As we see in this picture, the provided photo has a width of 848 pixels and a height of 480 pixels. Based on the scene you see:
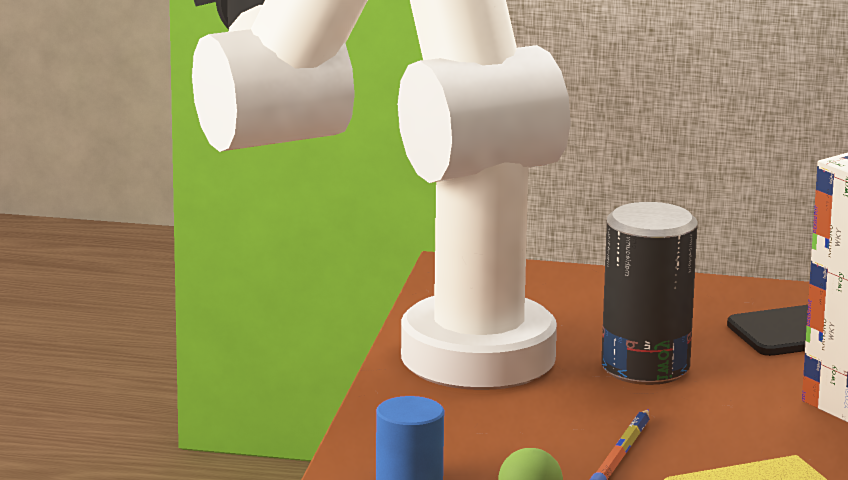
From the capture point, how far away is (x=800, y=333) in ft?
6.992

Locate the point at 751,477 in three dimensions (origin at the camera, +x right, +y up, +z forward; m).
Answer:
(0.213, -0.154, 1.819)

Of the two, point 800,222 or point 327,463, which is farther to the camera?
point 800,222

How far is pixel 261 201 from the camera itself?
11.681ft

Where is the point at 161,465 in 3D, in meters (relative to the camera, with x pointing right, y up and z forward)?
(-0.344, -0.295, 3.665)

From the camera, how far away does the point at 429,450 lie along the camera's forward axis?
1.865 meters

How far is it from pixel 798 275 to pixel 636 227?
0.422 meters

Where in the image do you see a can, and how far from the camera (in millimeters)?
(648, 292), 2027 millimeters

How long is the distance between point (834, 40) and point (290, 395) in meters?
1.468

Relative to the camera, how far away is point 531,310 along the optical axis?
6.879 ft

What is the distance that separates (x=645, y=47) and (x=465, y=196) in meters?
0.397

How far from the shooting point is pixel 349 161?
3.519 metres

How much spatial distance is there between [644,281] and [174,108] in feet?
5.244

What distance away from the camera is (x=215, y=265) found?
11.823 ft

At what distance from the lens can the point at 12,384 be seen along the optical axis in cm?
390.3

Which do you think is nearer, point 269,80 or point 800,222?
point 269,80

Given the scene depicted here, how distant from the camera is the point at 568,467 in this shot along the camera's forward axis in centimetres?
192.4

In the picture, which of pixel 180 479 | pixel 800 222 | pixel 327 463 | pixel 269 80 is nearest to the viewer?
pixel 327 463
